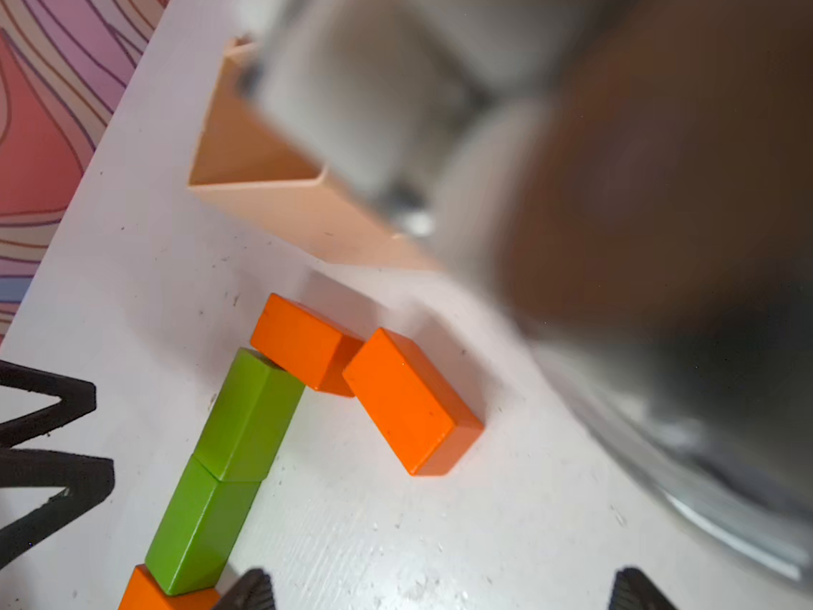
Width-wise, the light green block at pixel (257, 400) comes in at 40 mm.
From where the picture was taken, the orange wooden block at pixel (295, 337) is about 247 mm away.
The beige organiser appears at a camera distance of 180 mm.
